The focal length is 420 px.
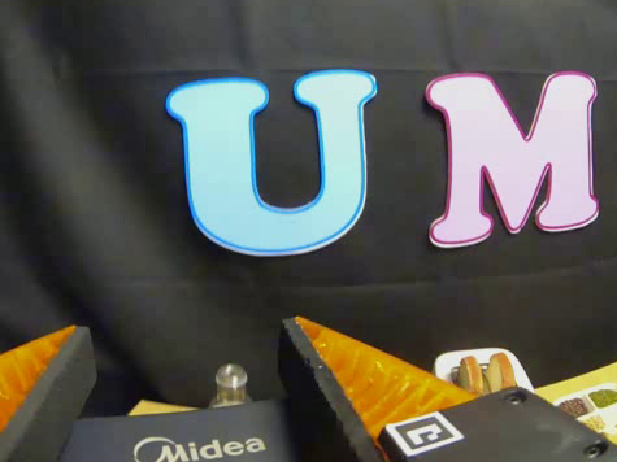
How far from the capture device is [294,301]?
656 mm

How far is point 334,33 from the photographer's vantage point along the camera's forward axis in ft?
1.996

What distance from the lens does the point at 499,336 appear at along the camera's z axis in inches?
27.16

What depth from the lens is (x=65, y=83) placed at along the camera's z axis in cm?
57.4

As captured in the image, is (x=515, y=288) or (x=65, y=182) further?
(x=515, y=288)

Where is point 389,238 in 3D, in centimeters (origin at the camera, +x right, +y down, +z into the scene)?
(12.9, 1.6, 65.6)

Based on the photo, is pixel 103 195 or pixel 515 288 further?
pixel 515 288

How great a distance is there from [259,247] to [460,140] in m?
0.378

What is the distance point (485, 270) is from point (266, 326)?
378 millimetres

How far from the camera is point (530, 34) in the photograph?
632 mm

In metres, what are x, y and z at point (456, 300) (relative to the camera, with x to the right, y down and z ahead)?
(0.259, 0.142, 0.678)

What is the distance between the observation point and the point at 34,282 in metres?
0.612

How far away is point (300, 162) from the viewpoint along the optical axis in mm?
632

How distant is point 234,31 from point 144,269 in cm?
46.7

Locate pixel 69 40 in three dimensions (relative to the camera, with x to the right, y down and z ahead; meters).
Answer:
(-0.408, -0.373, 0.562)

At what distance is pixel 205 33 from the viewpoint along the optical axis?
589mm

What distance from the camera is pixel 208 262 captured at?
2.085ft

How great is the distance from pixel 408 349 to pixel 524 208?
0.329 m

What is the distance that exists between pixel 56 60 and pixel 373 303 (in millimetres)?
723

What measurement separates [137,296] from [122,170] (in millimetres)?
238
